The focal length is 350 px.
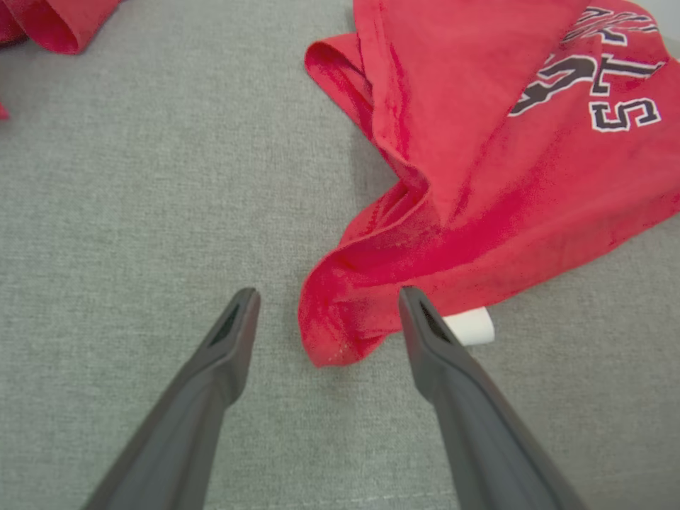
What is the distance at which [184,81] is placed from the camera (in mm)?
179

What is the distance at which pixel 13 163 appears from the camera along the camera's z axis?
14.1 centimetres

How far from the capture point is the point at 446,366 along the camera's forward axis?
2.97 inches

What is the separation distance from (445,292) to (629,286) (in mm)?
97

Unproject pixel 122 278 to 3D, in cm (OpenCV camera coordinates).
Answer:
(-8.4, 0.9, 13.1)

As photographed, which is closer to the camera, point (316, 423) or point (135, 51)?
point (316, 423)

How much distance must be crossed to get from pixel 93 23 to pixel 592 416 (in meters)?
0.310

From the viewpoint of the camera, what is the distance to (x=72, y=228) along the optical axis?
13.4 centimetres

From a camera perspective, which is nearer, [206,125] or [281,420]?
[281,420]

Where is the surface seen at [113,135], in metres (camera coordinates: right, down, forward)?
(-0.105, -0.055, 0.155)

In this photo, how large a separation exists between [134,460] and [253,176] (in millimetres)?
123

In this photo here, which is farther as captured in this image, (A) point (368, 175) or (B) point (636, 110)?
(B) point (636, 110)

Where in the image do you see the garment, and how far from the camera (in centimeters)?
[490, 184], 17.1 centimeters

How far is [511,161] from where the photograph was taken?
178 millimetres

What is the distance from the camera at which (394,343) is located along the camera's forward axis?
0.144 metres

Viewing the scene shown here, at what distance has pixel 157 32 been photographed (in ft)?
0.648

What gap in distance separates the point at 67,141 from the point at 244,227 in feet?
0.305

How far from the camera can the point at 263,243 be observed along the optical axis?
5.72 inches
